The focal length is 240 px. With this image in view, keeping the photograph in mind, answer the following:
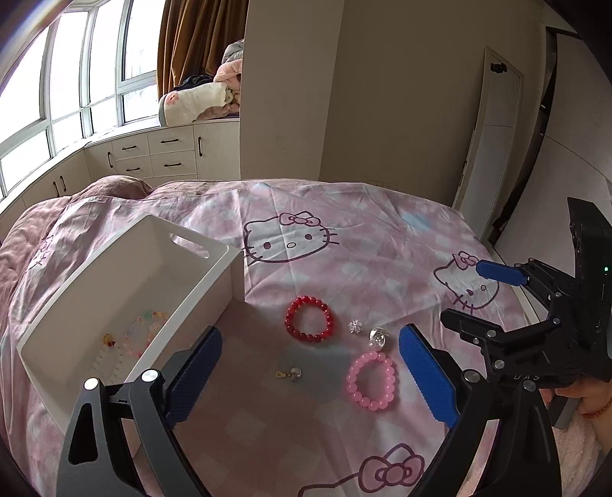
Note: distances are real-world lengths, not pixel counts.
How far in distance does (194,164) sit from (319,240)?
1.298 metres

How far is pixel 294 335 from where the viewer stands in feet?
0.964

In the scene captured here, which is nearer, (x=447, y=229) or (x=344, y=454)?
(x=344, y=454)

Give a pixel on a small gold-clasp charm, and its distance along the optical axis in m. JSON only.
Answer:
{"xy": [290, 374], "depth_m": 0.256}

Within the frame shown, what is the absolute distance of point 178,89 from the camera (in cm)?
97.5

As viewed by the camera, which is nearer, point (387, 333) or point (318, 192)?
point (387, 333)

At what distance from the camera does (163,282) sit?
32.3 centimetres

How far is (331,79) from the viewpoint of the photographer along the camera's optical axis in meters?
0.745

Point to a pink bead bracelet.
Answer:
[371, 380]

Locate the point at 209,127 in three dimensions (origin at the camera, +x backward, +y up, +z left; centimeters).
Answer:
(-112.7, 80.2, 58.2)

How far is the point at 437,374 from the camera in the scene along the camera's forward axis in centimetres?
7.6

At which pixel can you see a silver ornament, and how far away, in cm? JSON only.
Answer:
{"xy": [378, 337], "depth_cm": 29.5}

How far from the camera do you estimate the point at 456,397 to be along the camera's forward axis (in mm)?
63

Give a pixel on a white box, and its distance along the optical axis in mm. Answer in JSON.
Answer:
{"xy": [226, 268], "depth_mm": 245}

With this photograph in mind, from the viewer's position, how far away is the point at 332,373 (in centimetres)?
26.2

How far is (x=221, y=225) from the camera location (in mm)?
429

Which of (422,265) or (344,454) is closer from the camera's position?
(344,454)

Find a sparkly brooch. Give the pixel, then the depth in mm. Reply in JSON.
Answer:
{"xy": [356, 326], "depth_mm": 309}

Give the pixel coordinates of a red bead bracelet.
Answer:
(309, 318)

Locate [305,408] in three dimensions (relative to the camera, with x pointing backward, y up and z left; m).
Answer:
(-0.227, -0.161, 0.004)

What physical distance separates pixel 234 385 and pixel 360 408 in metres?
0.147

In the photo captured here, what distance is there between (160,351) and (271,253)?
0.252 meters

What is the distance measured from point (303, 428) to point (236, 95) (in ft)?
5.107
